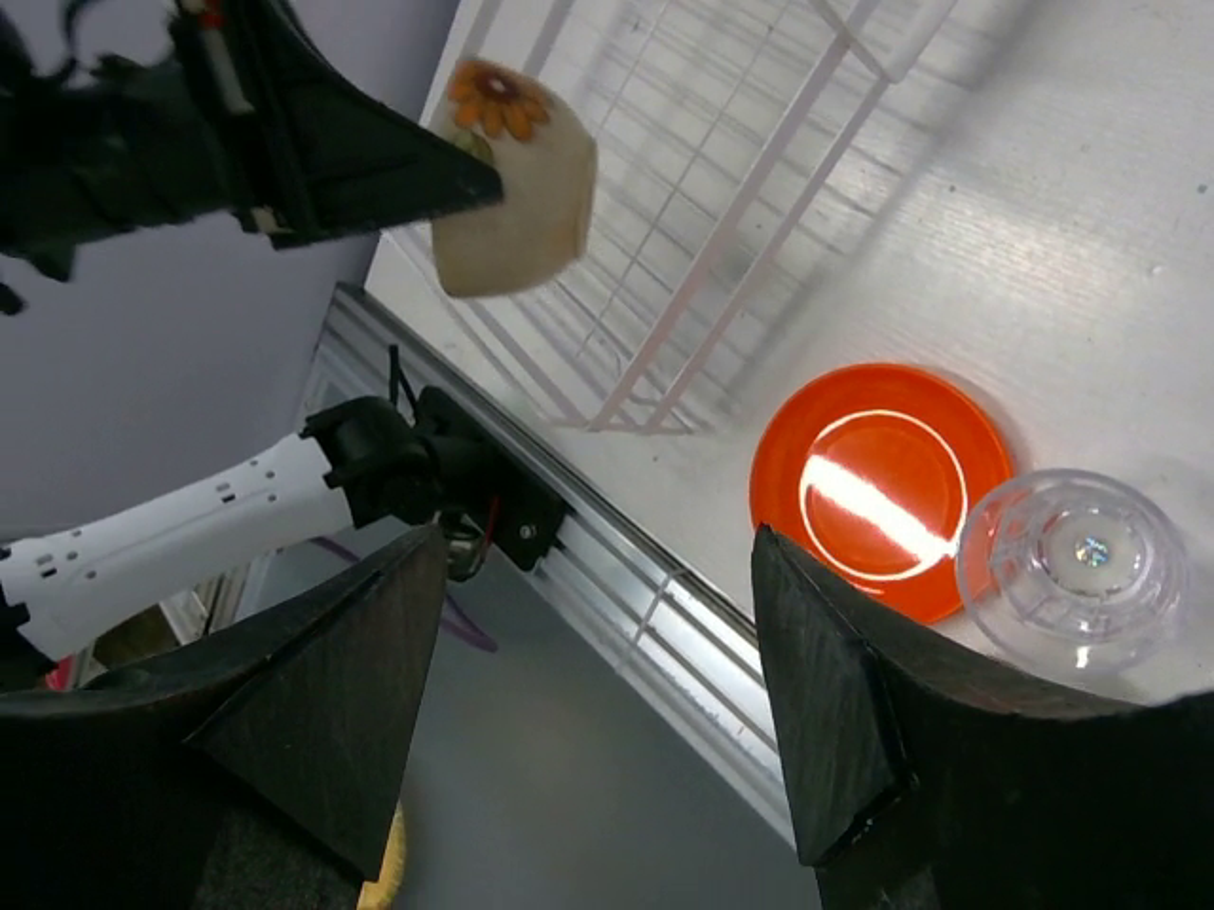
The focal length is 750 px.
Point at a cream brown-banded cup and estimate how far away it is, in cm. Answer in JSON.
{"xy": [503, 247], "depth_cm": 34.3}
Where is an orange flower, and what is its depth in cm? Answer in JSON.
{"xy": [496, 99], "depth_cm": 32.9}
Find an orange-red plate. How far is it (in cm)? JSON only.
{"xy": [875, 463], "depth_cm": 42.9}
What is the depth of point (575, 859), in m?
0.576
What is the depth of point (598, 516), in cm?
56.6
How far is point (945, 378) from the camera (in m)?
0.412
